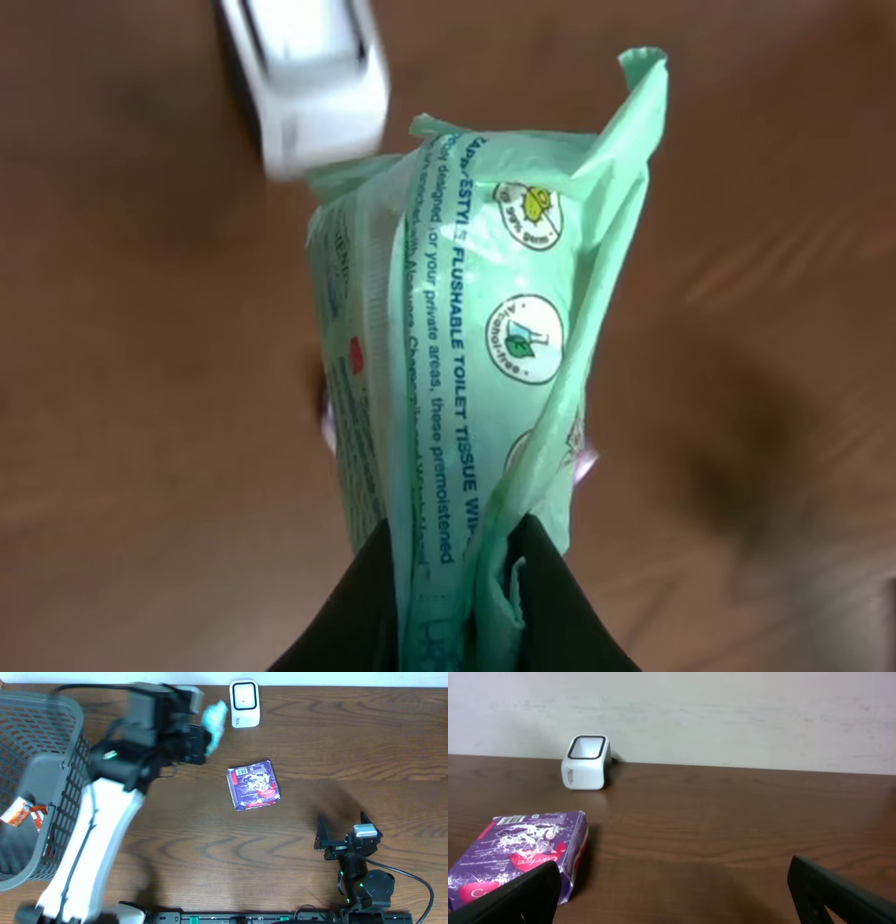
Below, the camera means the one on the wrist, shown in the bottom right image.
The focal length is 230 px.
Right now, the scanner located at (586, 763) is 0.417m from the gripper tips.
